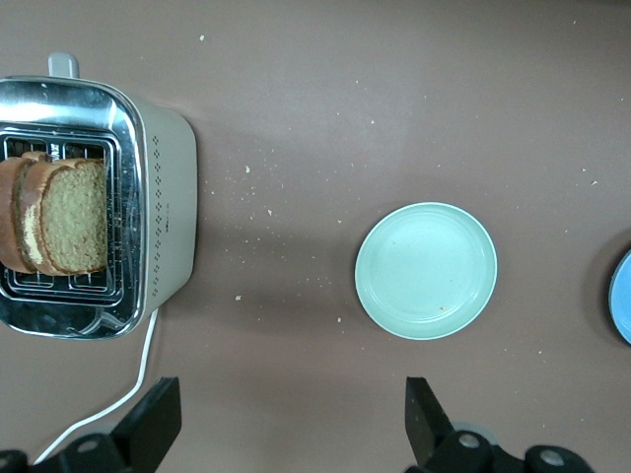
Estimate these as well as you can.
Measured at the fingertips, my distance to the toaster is thirty-three centimetres.
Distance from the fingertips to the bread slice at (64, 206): twenty-eight centimetres.
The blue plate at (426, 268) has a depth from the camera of fifty-five centimetres.
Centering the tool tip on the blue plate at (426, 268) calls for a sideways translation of sixteen centimetres right.
